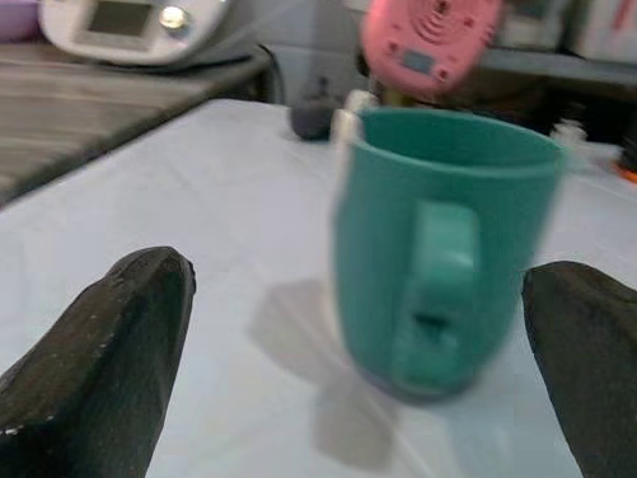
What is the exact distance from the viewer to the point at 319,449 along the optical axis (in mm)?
177

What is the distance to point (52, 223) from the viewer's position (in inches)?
12.32

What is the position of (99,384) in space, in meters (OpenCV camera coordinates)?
(-0.026, 0.017, 0.060)

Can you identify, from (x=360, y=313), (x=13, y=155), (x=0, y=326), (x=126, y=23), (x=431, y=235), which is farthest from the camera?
(x=126, y=23)

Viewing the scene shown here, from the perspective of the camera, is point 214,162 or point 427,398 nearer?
point 427,398

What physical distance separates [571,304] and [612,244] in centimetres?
30.8

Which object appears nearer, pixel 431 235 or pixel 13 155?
pixel 431 235

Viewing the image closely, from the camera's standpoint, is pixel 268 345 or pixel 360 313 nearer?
pixel 360 313

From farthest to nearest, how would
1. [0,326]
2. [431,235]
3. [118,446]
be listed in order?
[0,326]
[431,235]
[118,446]

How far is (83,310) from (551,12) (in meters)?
0.627

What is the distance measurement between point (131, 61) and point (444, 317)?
683 mm

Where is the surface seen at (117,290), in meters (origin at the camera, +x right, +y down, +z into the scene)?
(-0.030, 0.008, 0.076)

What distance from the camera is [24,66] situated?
0.716m

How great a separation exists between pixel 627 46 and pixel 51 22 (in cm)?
74.0

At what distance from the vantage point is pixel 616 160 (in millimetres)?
489

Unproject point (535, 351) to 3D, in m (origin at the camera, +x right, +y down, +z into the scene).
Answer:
(0.042, 0.022, 0.099)

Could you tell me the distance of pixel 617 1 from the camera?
52.2 centimetres

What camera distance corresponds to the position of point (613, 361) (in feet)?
0.238

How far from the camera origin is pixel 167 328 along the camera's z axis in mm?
85

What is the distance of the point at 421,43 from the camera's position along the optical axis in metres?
0.527

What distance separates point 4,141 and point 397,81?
37.4 centimetres

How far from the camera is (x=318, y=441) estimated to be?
0.180m

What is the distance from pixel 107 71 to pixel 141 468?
0.741 metres
